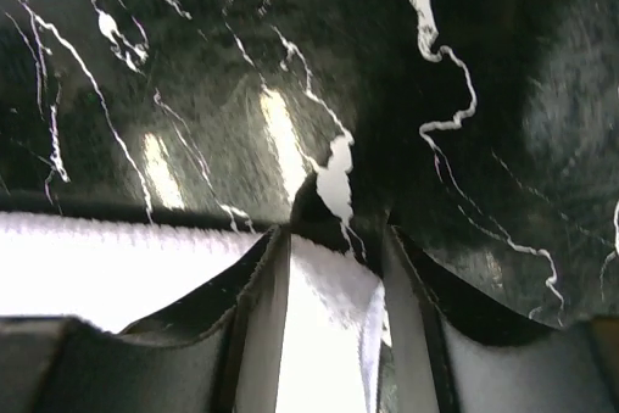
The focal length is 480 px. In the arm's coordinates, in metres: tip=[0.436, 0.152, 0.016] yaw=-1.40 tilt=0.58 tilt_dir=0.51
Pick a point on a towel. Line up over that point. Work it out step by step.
Towel: at (105, 273)
Going straight down, the gripper lands at: (339, 229)
Offset right in the image ≈ -0.085 m
Offset up in the image ≈ -0.021 m
Image right, in the arm's axes = (cos(yaw), sin(yaw)) = (cos(-1.40), sin(-1.40)) = (0.170, -0.985)
Image up, in the arm's axes = (-sin(yaw), cos(yaw)) = (0.985, 0.170)
Move = offset right * image right + offset up * image up = -0.085 * (0.170, -0.985) + (-0.021) * (0.985, 0.170) = (-0.035, 0.080) m
New position = tip + move = (0.436, 0.152) + (-0.035, 0.080) = (0.401, 0.232) m
Distance to move = sqrt((-0.035)^2 + 0.080^2) = 0.087 m
Lined up to begin with (within 0.02 m)? 0.087 >= 0.02, so no
